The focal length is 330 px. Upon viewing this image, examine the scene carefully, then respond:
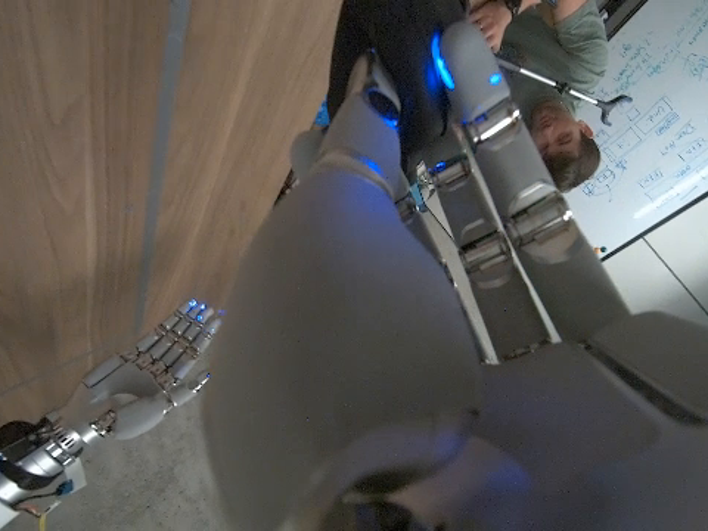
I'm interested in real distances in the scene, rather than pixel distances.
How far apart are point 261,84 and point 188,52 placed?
0.333 feet

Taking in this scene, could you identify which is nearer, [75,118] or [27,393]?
[75,118]

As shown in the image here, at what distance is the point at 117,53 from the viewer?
32.6 cm

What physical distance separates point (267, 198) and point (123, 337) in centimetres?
41.2

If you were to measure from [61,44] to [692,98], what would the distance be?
1636mm

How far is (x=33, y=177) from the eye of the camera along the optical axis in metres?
0.366

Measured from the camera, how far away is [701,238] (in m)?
1.243

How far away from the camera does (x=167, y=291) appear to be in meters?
0.698

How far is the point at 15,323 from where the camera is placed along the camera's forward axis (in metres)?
0.506

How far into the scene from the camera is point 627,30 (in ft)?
3.463

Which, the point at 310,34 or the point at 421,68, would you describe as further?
the point at 310,34

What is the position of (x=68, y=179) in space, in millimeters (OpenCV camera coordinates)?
(-308, -85, 390)

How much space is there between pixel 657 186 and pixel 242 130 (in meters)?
1.520

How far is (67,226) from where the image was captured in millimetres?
435

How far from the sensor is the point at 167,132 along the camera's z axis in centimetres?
41.8

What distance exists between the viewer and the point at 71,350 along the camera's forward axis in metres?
0.644

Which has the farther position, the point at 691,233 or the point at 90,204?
the point at 691,233

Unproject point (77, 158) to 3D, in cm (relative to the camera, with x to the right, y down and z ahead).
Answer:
(-28.8, -10.2, 37.7)

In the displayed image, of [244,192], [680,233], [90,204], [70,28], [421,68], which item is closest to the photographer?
[421,68]

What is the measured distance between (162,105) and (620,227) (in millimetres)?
1628

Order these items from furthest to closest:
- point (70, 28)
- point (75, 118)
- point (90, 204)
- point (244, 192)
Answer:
point (244, 192) → point (90, 204) → point (75, 118) → point (70, 28)

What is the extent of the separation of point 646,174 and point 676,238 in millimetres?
327

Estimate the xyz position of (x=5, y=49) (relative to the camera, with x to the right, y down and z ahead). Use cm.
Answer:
(-26.2, -15.0, 28.1)
